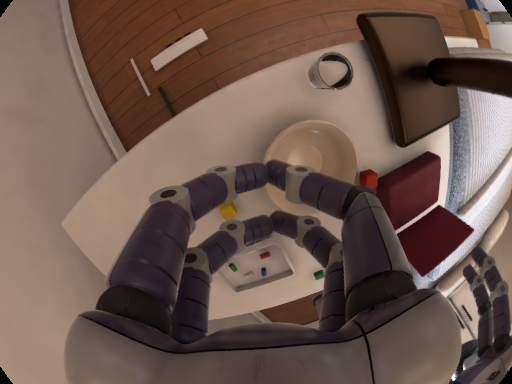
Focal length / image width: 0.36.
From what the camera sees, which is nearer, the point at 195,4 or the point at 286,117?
the point at 286,117

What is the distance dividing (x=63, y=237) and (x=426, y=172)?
1155mm

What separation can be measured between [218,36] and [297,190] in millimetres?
1082

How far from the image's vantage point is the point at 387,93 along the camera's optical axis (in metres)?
0.231

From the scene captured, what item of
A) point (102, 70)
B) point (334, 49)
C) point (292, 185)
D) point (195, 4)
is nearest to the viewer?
point (292, 185)

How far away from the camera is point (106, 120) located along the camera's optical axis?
0.845m

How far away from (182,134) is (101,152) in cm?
95.0

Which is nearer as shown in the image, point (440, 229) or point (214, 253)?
point (214, 253)

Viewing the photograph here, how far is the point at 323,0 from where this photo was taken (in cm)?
64.5

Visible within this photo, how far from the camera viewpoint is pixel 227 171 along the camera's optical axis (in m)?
0.150

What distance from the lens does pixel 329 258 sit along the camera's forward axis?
14.4 cm

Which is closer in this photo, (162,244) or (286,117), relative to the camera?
(162,244)

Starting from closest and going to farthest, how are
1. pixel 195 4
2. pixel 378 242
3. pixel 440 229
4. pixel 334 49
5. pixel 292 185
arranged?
1. pixel 378 242
2. pixel 292 185
3. pixel 334 49
4. pixel 440 229
5. pixel 195 4

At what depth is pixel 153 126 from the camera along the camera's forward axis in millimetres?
969

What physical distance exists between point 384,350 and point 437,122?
17.35 inches

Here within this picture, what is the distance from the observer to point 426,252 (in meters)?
0.244

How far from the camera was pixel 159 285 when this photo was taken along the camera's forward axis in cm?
5.7

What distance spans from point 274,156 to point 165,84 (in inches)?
38.63

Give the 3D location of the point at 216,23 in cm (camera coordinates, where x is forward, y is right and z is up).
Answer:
(72.3, -22.0, 93.8)

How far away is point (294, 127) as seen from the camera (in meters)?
0.233

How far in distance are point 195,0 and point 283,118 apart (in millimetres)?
1133

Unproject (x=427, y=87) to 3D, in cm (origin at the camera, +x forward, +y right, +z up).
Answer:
(20.5, 32.5, 19.8)

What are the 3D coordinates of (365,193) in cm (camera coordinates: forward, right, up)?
(10.4, 6.9, -0.1)
